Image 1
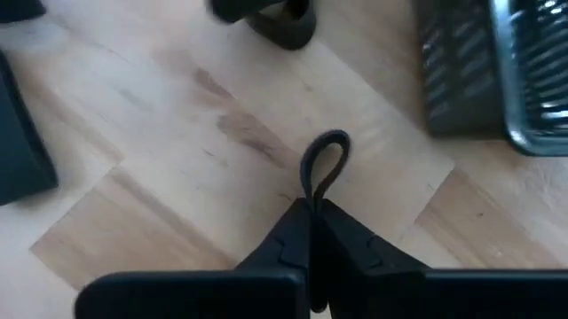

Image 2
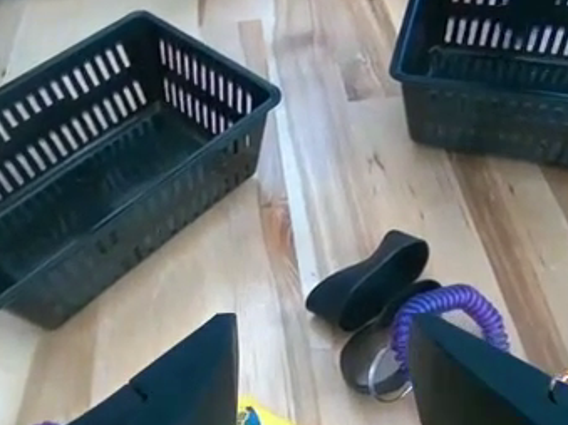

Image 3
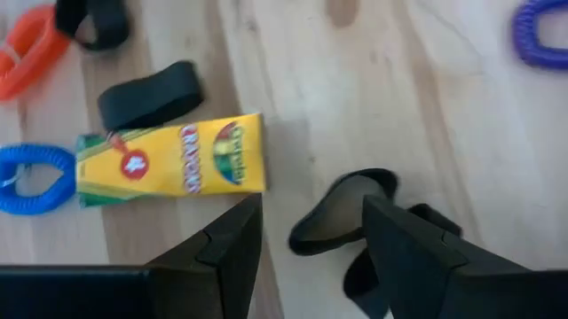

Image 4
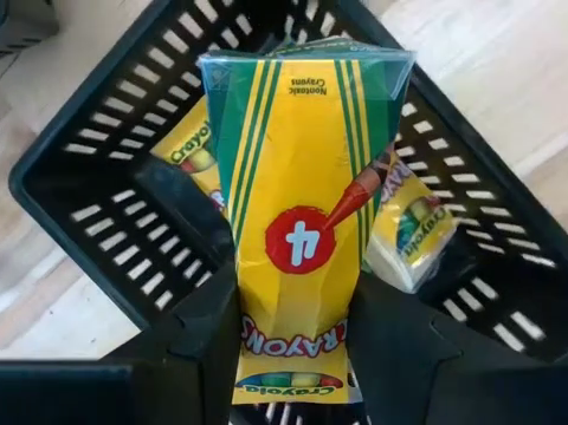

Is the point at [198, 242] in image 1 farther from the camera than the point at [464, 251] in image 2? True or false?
False.

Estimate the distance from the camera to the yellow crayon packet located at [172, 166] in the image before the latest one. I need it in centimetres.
13.3

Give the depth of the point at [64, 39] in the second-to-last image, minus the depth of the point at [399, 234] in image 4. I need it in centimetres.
2.7

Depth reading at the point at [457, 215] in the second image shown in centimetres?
26.9

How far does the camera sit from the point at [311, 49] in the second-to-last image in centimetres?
15.0

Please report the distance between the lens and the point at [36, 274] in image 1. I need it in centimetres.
9.8

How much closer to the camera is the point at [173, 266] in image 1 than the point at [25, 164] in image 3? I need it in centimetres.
5.6

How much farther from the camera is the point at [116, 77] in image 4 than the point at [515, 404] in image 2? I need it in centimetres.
4.4

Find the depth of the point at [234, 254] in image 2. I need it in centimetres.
26.4

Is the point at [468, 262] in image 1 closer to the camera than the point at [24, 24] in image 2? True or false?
True.

